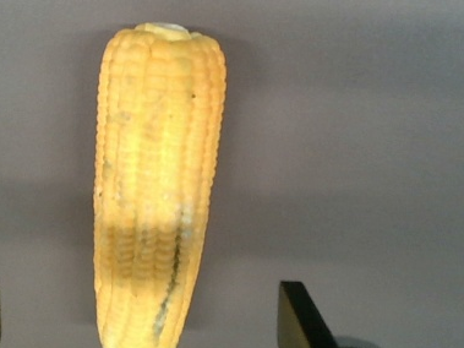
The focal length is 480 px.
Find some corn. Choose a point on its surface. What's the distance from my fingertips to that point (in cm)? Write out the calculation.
Where the fingertips would meet: pixel (143, 292), depth ≈ 16.4 cm
Corn: pixel (162, 86), depth ≈ 16.8 cm
Forward = object depth - fingertip depth = 16.8 - 16.4 = 0.4 cm
Right of the fingertips ≈ 0.6 cm
Down from the fingertips ≈ -7.1 cm
Distance = √(forward² + right² + down²) = √(0.4² + 0.6² + (-7.1)²) = 7.1 cm
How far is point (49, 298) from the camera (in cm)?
24.8
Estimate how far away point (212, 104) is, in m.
0.177
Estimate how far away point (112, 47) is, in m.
0.179
